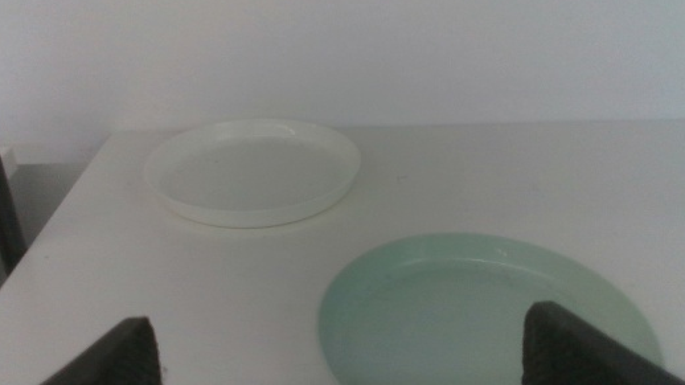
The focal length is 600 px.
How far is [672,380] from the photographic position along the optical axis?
0.086 metres

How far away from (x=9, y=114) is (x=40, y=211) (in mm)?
121

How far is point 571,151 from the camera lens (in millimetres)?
609

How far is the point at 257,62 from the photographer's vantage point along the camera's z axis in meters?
0.626

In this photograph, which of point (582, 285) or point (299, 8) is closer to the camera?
point (582, 285)

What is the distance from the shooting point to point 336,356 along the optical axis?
1.124ft

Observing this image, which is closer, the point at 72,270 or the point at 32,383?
the point at 32,383

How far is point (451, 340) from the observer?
35.6 cm

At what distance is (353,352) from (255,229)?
0.526ft

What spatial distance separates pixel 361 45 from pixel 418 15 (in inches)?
2.51

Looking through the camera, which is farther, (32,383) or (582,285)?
(582,285)

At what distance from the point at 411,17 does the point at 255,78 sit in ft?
0.566

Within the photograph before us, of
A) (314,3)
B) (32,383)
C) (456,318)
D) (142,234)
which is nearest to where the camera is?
(32,383)

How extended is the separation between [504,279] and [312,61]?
324 millimetres

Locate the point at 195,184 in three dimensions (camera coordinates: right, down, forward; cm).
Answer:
(-13.2, -0.7, 53.4)

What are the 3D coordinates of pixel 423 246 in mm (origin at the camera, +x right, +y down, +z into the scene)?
(59, 39, 437)

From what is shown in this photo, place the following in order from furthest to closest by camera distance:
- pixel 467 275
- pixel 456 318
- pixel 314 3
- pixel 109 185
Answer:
pixel 314 3 > pixel 109 185 > pixel 467 275 > pixel 456 318

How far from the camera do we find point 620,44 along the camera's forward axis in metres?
0.620

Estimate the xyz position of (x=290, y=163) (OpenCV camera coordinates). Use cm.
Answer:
(-5.0, -2.8, 57.3)

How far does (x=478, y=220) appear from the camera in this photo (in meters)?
0.486

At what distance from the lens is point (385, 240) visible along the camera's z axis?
46.0 centimetres

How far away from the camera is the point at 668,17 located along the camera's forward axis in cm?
60.8

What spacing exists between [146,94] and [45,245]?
23.8cm
